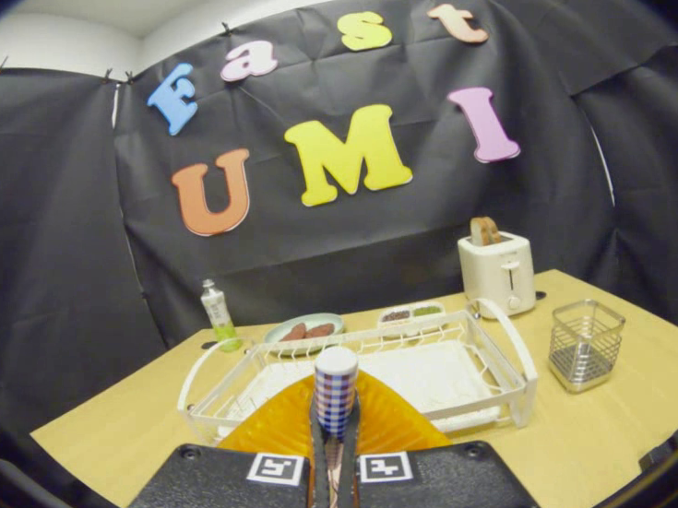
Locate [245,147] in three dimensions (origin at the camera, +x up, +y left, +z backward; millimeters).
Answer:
(409, 309, -897)

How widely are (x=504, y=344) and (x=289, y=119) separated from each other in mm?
926

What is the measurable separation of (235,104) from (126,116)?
0.58 meters

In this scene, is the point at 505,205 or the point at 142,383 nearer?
the point at 142,383

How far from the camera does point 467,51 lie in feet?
2.42

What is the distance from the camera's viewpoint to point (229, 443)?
7.4cm

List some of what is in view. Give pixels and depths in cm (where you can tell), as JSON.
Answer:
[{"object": "spoon", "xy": [337, 382], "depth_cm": 8.8}, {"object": "square metal wire basket", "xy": [587, 346]}, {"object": "white toaster", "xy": [498, 273], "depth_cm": 51.3}, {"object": "wooden table", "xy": [595, 450]}, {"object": "green-tinted bottle", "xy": [217, 314], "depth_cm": 66.5}, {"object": "white wire dish rack", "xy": [521, 377]}]

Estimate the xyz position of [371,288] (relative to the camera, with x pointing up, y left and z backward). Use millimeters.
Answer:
(-118, -98, -893)

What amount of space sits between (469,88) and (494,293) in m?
0.76

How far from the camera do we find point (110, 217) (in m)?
0.91

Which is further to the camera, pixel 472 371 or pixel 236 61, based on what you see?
pixel 236 61

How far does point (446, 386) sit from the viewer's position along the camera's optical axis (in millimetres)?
349

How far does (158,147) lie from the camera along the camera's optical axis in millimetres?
931

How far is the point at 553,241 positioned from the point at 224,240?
1.09 metres

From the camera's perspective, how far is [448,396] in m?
0.32

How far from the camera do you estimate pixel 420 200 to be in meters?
0.84

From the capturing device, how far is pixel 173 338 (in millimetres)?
1038

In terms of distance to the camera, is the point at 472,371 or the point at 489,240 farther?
the point at 489,240
